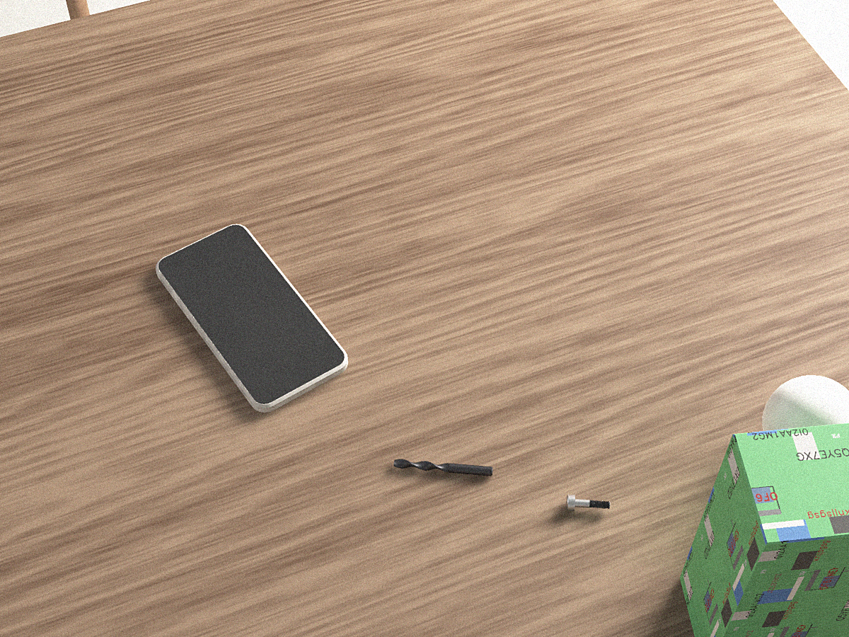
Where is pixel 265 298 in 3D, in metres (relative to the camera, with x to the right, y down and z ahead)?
(-0.104, -0.013, 0.895)

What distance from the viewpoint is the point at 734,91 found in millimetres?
1029

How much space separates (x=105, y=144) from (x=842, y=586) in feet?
1.95

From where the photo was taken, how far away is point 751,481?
647 mm

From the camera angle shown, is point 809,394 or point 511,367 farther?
point 511,367

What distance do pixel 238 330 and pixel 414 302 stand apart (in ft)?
0.38

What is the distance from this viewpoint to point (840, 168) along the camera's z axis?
98.3cm

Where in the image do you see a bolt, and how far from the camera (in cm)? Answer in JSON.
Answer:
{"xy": [584, 503], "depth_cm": 81.0}

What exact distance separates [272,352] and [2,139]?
0.28 metres

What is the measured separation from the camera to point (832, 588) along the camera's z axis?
2.222 feet

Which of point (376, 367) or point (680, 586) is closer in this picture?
point (680, 586)

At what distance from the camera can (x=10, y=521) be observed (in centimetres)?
80.4

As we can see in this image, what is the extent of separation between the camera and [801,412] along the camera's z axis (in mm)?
795

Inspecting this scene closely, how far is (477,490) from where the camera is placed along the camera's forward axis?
0.82 meters

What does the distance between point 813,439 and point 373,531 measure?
26.8cm

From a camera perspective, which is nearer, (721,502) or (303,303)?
(721,502)

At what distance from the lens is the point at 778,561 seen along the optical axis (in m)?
0.65

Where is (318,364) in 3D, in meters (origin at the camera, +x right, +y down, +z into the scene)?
(-0.067, 0.029, 0.865)
